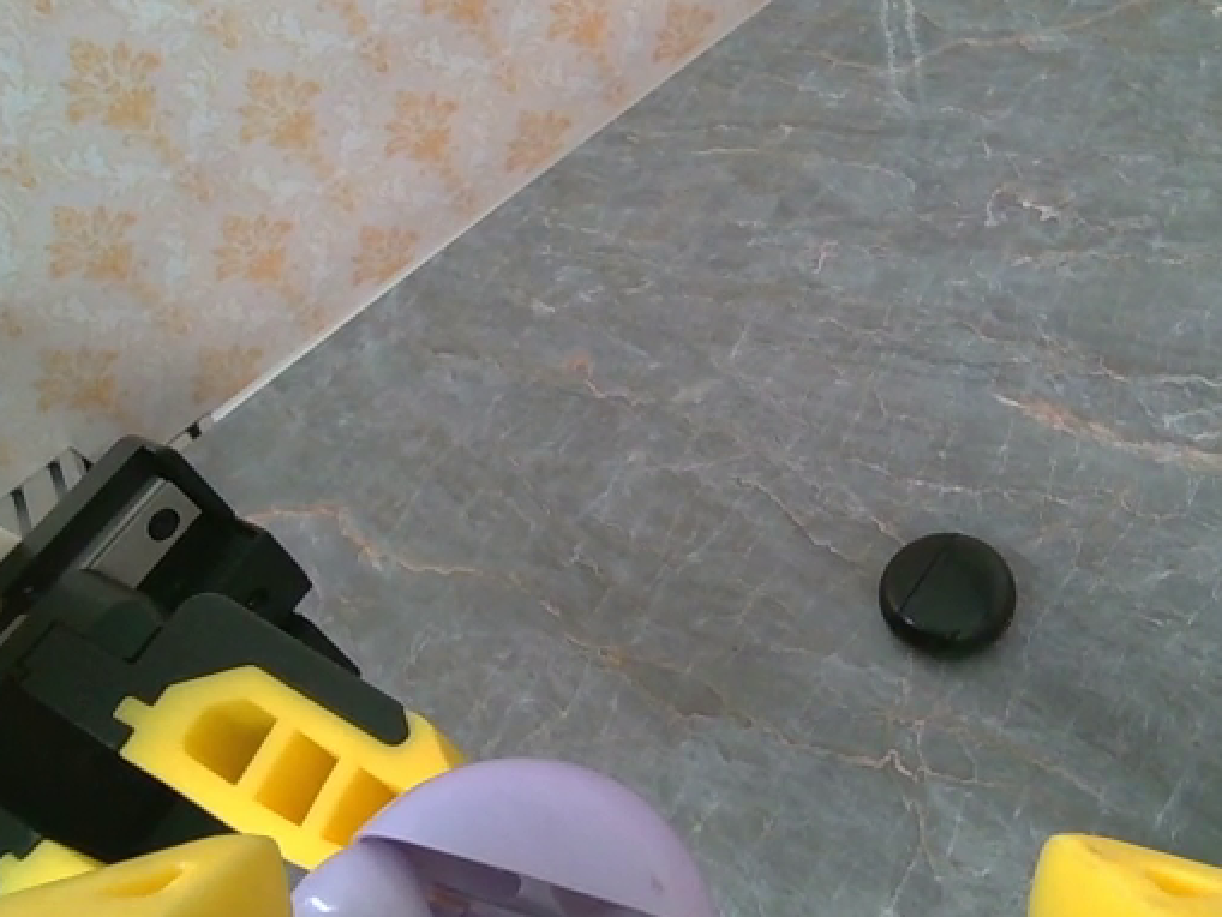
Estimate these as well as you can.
Operator: Moving sideways at a steady speed, the black round puck would exit the picture slowest by heading which way, left or right?
Robot: left
Operator: Tapping the black round puck on its right edge sends it which way, toward the centre or away from the centre of the image?
Robot: toward the centre
